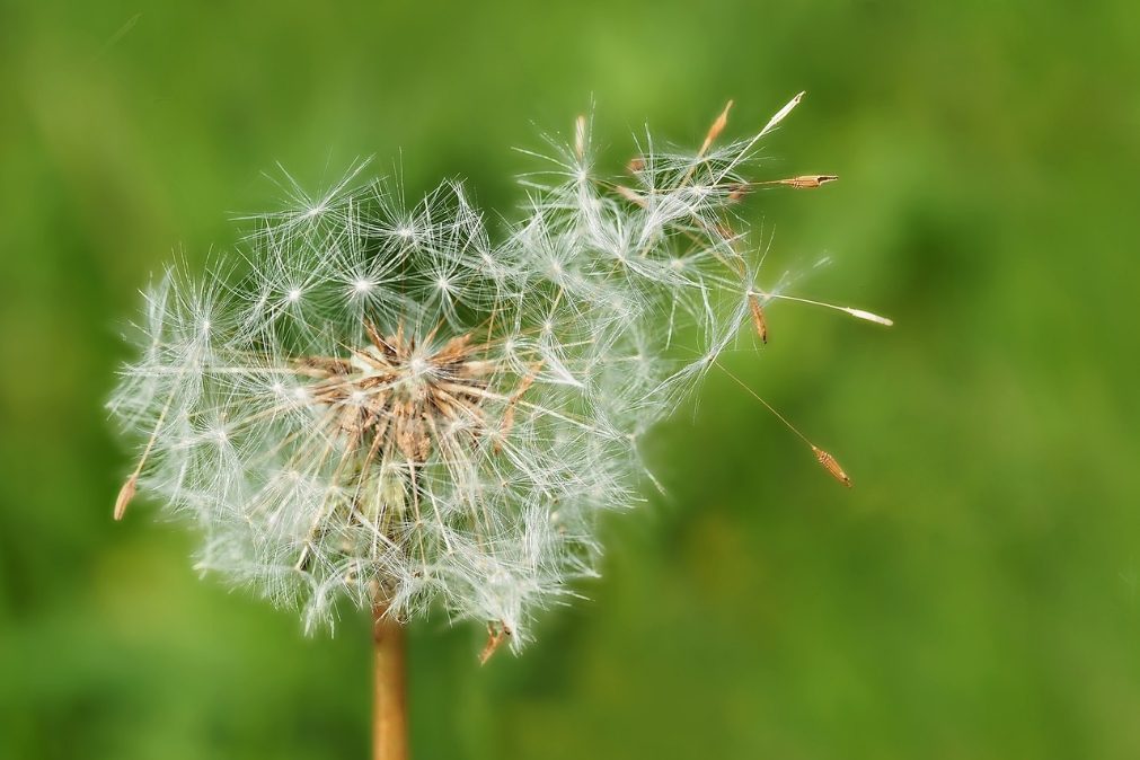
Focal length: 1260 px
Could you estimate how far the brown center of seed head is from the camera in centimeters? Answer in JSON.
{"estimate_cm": 9.2}
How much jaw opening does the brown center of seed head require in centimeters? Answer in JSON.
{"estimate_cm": 1.3}
